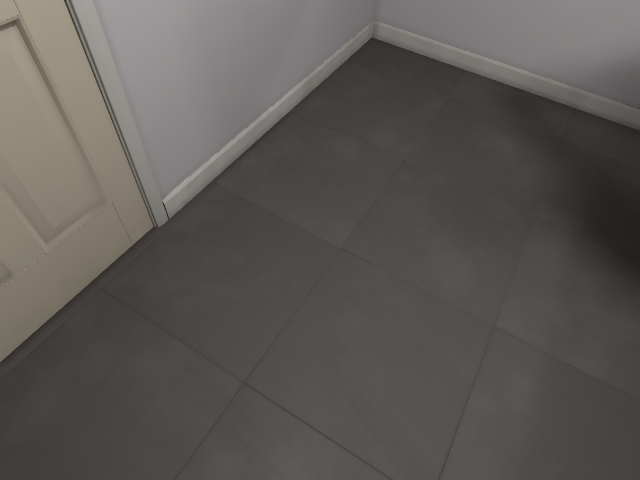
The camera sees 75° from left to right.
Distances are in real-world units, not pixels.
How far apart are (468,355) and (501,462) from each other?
12.27 inches

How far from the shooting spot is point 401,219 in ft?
5.550

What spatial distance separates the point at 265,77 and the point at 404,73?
3.128 ft

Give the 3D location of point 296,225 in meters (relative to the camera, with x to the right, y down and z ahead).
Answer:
(-0.092, -0.057, 1.639)

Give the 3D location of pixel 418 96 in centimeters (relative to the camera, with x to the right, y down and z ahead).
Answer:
(52.9, -77.0, 223.5)

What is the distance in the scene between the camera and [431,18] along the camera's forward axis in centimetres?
235.0

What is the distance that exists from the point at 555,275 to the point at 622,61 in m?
1.247

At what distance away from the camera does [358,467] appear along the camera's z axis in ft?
3.723

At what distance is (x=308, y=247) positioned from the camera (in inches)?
62.02

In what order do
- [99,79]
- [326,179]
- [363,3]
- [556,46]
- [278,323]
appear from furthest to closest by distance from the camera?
[363,3] > [556,46] > [326,179] > [278,323] > [99,79]

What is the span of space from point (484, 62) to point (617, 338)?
5.340 feet

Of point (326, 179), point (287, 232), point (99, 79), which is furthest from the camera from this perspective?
point (326, 179)

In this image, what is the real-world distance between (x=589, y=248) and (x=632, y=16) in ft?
3.711

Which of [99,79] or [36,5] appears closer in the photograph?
[36,5]

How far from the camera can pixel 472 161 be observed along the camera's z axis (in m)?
1.941

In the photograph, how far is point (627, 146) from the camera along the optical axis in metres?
2.088

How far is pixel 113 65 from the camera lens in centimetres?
110.2

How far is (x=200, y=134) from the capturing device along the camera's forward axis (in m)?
1.571

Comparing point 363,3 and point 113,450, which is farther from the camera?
point 363,3

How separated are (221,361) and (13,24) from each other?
988mm

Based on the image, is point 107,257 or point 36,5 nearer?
point 36,5

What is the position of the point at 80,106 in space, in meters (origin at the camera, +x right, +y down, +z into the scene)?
(-0.626, -0.349, 1.089)

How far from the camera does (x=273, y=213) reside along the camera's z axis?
1.667 m
